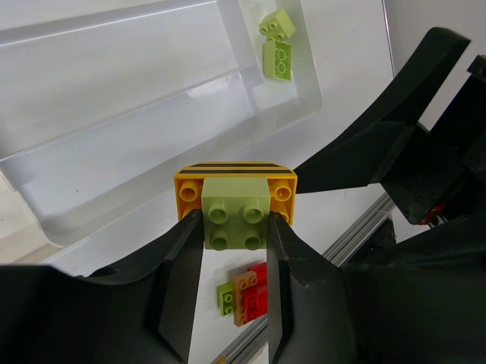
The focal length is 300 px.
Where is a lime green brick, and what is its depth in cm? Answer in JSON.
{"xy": [277, 52], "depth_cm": 37.5}
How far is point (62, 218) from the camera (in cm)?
26.2
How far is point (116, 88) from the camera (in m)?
0.279
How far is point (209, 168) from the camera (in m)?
0.163
